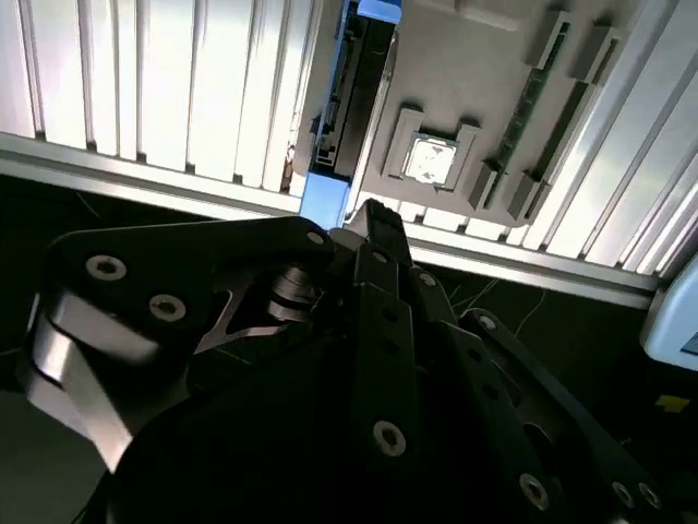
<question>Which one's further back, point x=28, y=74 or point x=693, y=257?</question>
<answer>From the camera's viewpoint, the farther of point x=28, y=74 and point x=693, y=257 is point x=693, y=257.</answer>
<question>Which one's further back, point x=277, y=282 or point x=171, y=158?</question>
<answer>From the camera's viewpoint, the farther of point x=277, y=282 and point x=171, y=158 is point x=171, y=158.</answer>
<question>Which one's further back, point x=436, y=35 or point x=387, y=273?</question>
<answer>From the camera's viewpoint, the farther of point x=436, y=35 and point x=387, y=273 is point x=436, y=35.</answer>
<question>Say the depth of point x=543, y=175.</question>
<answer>In this image, the depth of point x=543, y=175 is roughly 0.334 m.</answer>
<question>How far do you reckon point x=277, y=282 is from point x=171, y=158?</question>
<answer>A straight line from point x=277, y=282 to point x=171, y=158 would be 0.286 m long.</answer>
